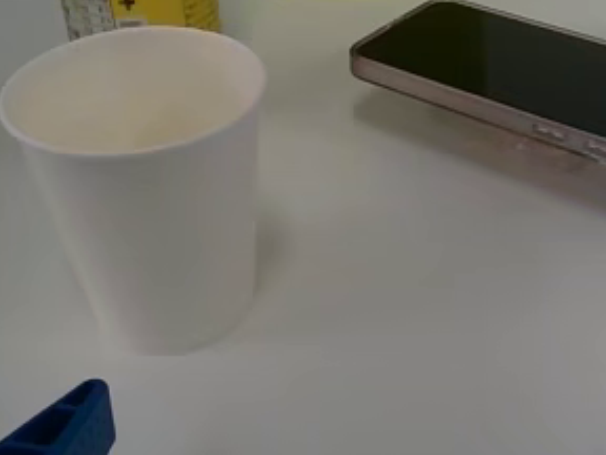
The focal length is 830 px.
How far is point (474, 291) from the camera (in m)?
0.284
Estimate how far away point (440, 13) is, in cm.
38.1
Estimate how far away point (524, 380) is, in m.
0.252
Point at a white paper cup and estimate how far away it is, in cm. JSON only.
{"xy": [148, 169], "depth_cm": 20.5}
